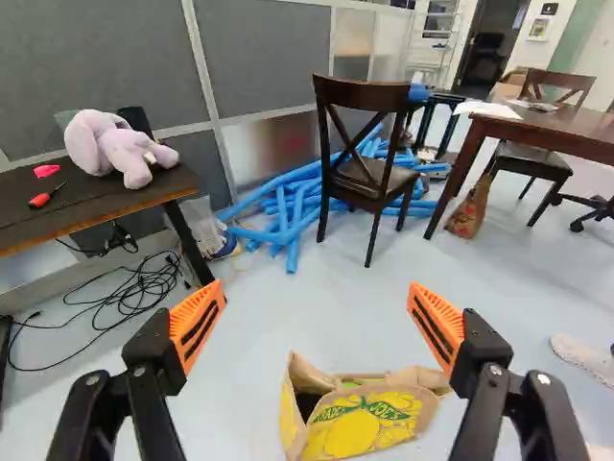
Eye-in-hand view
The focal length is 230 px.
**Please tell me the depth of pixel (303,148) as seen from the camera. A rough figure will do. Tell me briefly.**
Maybe 1.8 metres.

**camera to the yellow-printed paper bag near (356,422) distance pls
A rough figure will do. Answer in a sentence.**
It's roughly 0.7 metres from the lens.

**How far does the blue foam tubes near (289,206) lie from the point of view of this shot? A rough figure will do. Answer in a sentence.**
The blue foam tubes near (289,206) sit about 1.6 metres away.

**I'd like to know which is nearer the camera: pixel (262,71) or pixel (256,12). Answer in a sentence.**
I'd say pixel (256,12).

